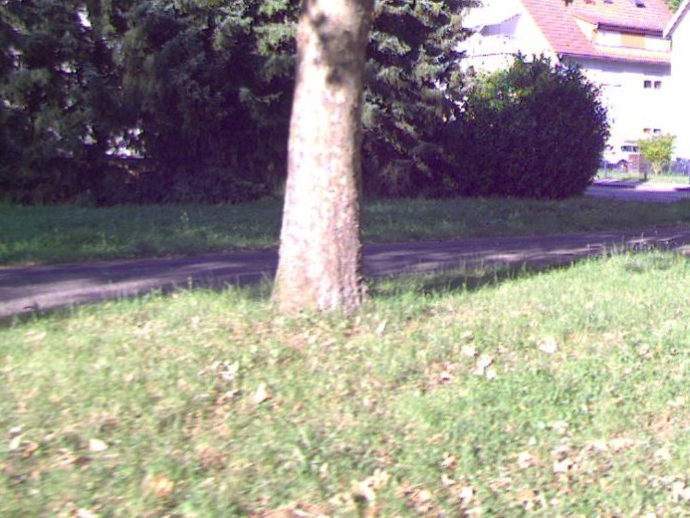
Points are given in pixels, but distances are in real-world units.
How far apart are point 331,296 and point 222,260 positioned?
13.1 feet

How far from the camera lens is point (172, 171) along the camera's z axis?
882 inches

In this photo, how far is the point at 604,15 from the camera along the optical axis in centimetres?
5842

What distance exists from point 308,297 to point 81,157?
51.6ft

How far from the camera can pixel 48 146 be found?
20472 millimetres

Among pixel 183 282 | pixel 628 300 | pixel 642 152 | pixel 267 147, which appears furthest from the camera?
pixel 642 152

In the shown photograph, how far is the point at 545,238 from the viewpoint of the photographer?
42.8 ft

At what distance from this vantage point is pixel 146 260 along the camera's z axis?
412 inches

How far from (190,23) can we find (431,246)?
417 inches

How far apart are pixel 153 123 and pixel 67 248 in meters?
11.4

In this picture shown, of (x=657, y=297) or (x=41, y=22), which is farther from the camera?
(x=41, y=22)

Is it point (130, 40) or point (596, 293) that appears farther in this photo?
point (130, 40)

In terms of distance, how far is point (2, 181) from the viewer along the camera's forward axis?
21071 millimetres

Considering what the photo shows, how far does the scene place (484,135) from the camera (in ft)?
84.2

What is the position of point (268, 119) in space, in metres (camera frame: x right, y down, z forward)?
(-1.67, -3.01, 22.16)

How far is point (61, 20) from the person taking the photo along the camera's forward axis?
2116 cm

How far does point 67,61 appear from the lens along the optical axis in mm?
21568

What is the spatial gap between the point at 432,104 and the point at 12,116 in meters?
9.72

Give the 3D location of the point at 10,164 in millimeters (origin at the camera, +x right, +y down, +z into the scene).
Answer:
(-6722, -1893, 20936)

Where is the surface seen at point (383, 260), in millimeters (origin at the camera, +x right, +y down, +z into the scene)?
(427, 14, 10566)

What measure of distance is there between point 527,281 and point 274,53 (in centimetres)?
1477

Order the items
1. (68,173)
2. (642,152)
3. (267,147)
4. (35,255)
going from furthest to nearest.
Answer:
(642,152)
(267,147)
(68,173)
(35,255)
